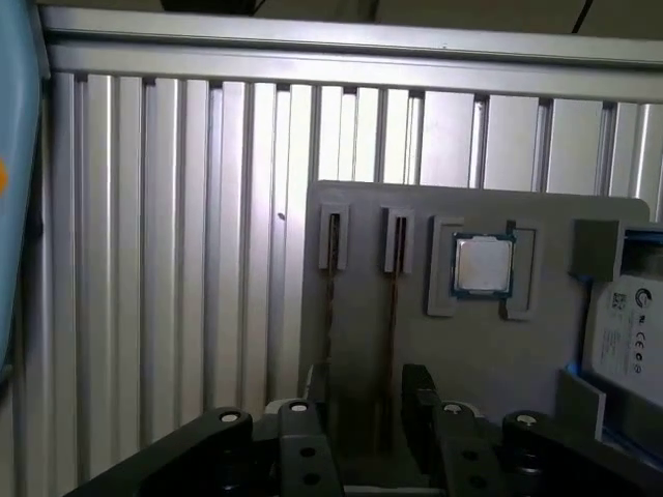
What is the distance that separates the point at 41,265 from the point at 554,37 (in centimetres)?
33.8

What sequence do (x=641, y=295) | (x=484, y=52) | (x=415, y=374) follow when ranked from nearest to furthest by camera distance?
(x=415, y=374)
(x=641, y=295)
(x=484, y=52)

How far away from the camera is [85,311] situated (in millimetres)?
251

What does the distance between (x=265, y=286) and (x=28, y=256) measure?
0.475 feet

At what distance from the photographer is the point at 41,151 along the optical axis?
241 mm

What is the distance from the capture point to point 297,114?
0.243 m

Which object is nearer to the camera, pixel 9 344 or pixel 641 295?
pixel 641 295

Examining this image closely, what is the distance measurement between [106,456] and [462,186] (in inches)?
11.00

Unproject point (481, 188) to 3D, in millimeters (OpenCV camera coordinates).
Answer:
(88, -38, 242)

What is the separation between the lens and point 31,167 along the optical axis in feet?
0.721

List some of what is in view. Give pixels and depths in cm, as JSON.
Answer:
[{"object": "hard drive", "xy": [622, 331], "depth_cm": 21.5}, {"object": "ram", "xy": [393, 312], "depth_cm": 24.4}, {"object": "silver processor chip", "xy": [482, 264], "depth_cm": 23.3}]

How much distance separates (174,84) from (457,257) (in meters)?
0.194

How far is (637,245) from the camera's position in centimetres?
20.9

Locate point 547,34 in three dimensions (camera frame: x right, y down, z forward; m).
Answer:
(0.128, -0.130, 0.241)

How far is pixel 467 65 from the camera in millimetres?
244

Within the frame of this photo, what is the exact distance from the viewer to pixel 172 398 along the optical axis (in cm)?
25.5

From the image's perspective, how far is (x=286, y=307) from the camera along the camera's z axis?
0.825 ft

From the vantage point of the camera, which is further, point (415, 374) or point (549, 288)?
point (549, 288)
